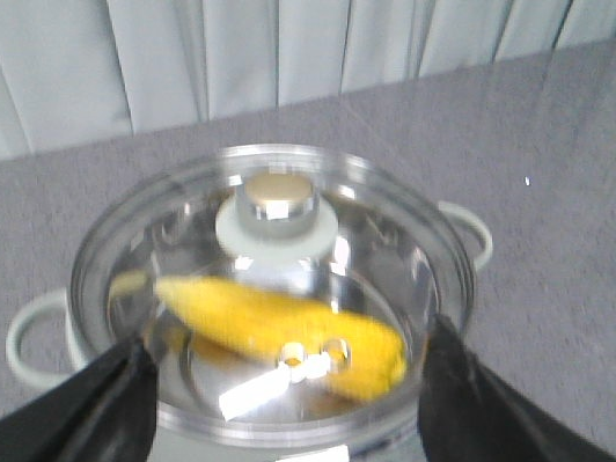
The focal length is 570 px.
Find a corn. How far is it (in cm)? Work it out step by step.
Pixel: (250, 321)
Endpoints: (269, 361), (290, 296)
Apparent size = sqrt((290 - 269)**2 + (361 - 296)**2) = 68 px
Actual size ~ 4.6 cm
Distance from the camera = focal length * actual size / apparent size = 570 * 4.6 / 68 = 38.6 cm
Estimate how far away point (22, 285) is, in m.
0.502
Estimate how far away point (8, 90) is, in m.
0.590
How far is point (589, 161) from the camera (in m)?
0.670
